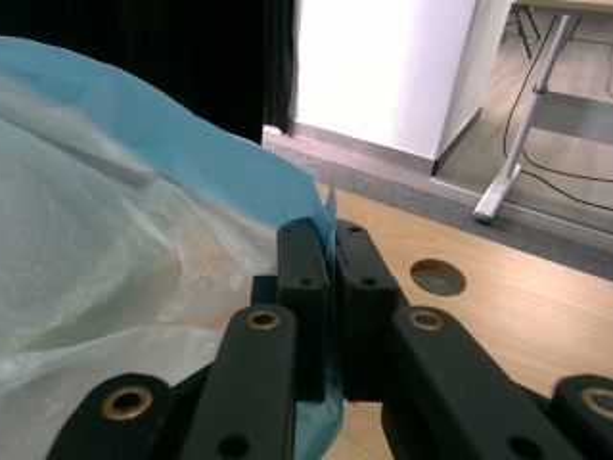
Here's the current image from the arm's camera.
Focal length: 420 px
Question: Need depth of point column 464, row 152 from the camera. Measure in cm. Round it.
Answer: 200 cm

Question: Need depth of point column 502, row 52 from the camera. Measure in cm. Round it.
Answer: 354 cm

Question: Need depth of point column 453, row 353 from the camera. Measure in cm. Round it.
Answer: 6 cm

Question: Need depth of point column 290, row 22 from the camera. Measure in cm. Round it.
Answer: 171 cm

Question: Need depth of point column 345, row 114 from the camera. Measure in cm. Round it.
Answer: 185 cm

